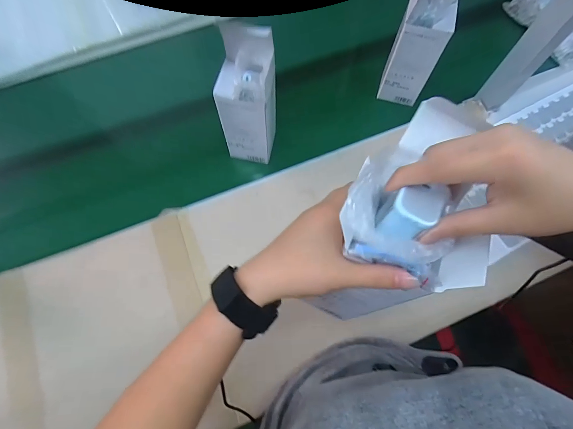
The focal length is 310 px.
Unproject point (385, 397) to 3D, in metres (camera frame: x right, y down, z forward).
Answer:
(0.064, 0.118, 0.201)

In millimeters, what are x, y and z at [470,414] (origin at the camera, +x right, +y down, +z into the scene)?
(105, 115, 180)

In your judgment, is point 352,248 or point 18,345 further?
point 18,345

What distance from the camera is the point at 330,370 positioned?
34.3 centimetres

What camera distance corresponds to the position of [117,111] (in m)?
0.84

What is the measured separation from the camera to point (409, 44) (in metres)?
0.51

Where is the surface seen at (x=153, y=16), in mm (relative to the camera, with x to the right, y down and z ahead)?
(-296, -440, 696)

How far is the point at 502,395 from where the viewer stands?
0.599 feet

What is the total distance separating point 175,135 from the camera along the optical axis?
0.93m

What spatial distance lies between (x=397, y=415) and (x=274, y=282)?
110 millimetres

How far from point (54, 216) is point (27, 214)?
0.180ft

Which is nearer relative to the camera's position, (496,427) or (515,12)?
(496,427)

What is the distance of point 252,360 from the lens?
0.47 meters

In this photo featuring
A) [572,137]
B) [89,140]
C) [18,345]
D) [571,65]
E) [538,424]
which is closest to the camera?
[538,424]

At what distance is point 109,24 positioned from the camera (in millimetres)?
699

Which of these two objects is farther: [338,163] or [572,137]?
[572,137]

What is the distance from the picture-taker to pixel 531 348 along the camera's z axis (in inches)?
27.87

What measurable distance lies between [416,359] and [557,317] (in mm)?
436

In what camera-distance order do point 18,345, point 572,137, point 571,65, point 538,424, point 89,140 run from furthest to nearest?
1. point 89,140
2. point 571,65
3. point 572,137
4. point 18,345
5. point 538,424

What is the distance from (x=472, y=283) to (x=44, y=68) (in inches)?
35.16

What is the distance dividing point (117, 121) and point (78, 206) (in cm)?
25.8

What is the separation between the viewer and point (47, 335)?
46.9 centimetres

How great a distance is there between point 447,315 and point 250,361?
0.30 m
